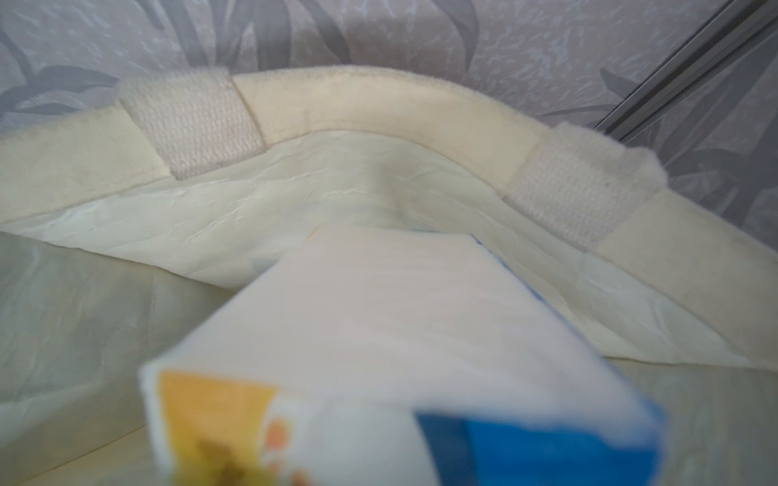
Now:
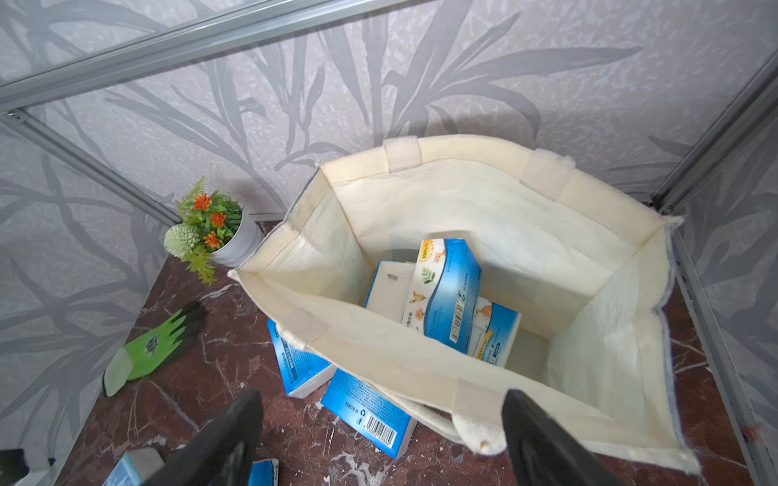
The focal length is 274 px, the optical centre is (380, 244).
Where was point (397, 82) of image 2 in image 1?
out of view
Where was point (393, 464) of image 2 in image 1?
out of view
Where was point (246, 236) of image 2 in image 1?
out of view
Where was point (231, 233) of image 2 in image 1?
out of view
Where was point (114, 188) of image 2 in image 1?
out of view
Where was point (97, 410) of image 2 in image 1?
out of view
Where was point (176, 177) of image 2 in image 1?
out of view
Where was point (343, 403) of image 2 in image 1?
out of view
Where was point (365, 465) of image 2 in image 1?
out of view
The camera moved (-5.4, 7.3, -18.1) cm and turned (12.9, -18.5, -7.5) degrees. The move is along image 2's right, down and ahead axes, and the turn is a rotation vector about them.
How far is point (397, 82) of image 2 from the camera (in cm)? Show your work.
Match in image 1: out of view, so can't triangulate
Estimated depth ≈ 40.8 cm
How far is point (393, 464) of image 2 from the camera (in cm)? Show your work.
Match in image 1: out of view, so can't triangulate
Estimated depth ≈ 41.4 cm
